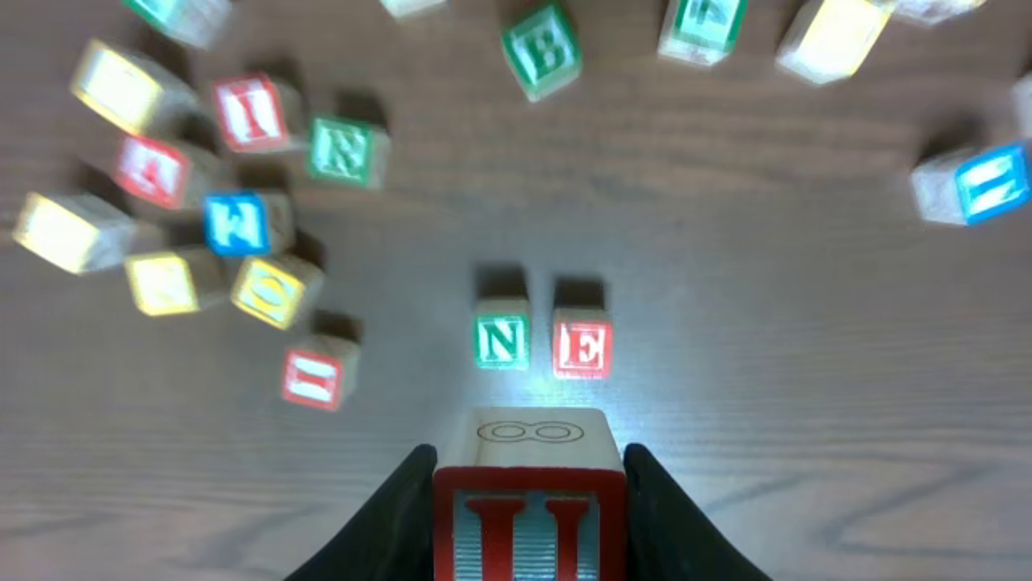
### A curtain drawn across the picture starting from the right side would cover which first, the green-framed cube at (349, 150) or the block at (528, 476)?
The block.

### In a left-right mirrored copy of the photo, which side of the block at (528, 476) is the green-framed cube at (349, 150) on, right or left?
Right.

